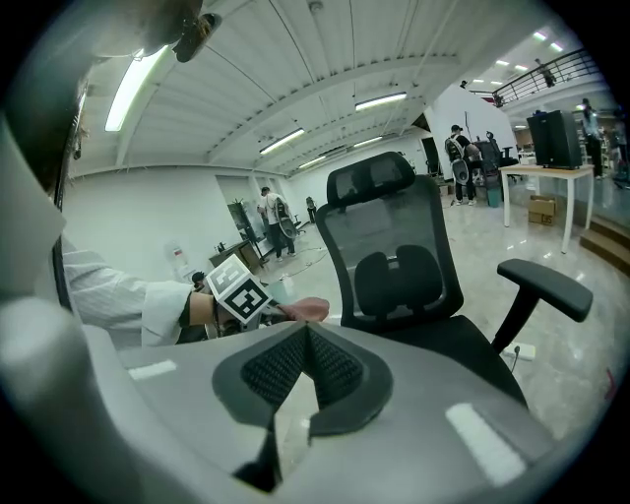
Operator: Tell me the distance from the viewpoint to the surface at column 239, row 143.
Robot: 2.90 m
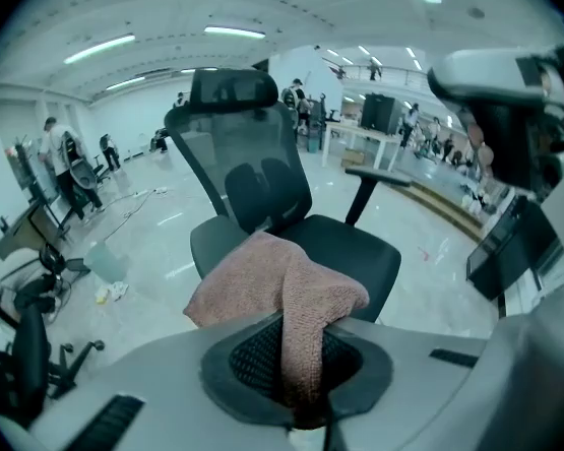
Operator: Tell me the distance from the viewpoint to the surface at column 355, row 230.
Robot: 0.61 m
